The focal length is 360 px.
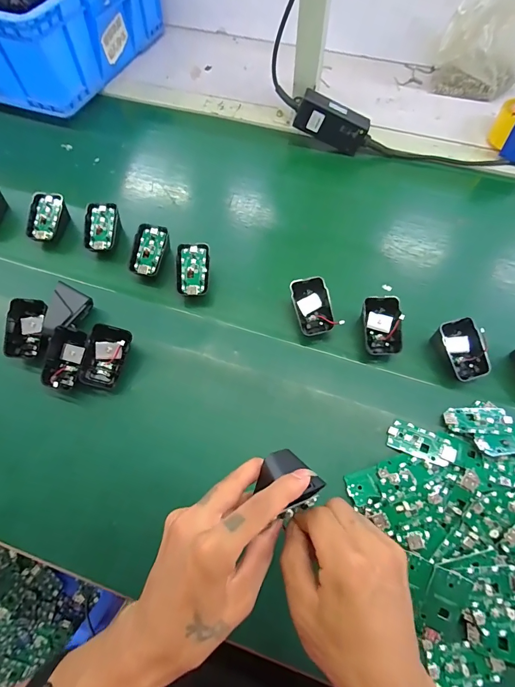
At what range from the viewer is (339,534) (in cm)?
23.2

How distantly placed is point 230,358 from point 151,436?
125 millimetres

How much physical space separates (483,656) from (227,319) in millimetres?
418

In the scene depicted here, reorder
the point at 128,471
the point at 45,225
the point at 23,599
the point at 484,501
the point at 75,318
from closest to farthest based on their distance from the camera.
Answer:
the point at 484,501, the point at 128,471, the point at 75,318, the point at 45,225, the point at 23,599

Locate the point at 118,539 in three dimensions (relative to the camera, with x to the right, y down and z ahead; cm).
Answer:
(-14.0, 19.7, 35.8)

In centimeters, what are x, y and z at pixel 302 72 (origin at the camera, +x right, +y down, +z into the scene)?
(7.0, -42.0, 55.2)

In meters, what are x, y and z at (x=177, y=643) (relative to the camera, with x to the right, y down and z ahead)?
(-0.048, 0.180, 0.214)

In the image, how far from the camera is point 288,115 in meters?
0.645

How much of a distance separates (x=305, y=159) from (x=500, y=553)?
623mm

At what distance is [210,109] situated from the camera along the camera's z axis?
2.184ft

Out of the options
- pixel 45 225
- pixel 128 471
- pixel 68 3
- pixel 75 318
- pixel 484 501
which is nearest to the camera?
pixel 484 501

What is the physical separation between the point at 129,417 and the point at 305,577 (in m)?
0.251

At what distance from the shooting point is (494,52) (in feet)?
2.012

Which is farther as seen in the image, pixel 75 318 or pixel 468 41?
pixel 468 41

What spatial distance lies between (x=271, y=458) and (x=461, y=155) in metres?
0.624

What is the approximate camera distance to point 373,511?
34.2 cm

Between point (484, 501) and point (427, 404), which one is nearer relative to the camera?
point (484, 501)

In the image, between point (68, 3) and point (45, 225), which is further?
point (68, 3)

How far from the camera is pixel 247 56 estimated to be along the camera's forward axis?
0.754 meters

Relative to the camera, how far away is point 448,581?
1.021 ft

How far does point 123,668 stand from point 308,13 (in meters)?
0.727

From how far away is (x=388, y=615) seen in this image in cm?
21.3

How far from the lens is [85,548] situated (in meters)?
0.349
